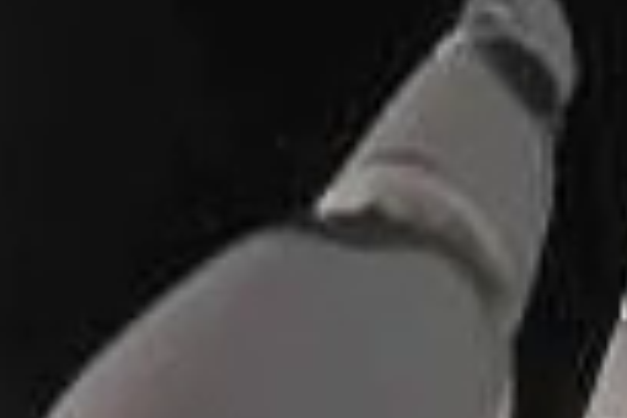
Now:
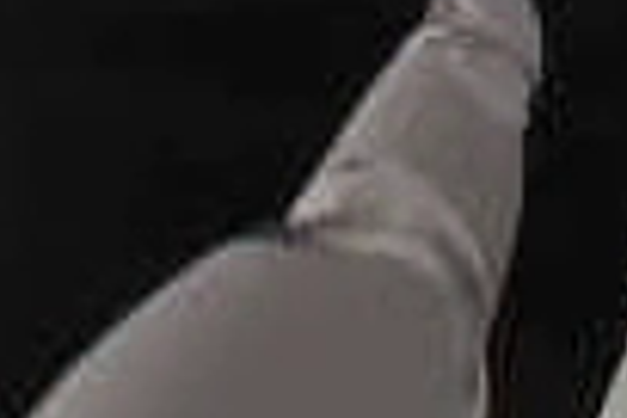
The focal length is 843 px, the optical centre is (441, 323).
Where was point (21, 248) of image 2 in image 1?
[61, 80]
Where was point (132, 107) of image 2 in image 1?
out of view
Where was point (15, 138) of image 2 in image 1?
out of view
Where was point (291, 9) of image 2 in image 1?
out of view
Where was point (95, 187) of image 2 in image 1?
out of view
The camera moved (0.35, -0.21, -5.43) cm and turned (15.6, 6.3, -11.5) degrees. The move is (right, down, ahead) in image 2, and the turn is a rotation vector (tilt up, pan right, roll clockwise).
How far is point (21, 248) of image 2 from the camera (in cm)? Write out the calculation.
Same point in image 1: (61, 80)
Lens distortion: too large to triangulate
Depth by eye ≈ 82.9 cm
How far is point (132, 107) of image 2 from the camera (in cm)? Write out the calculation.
Same point in image 1: out of view, so can't triangulate
Depth by eye ≈ 83.0 cm
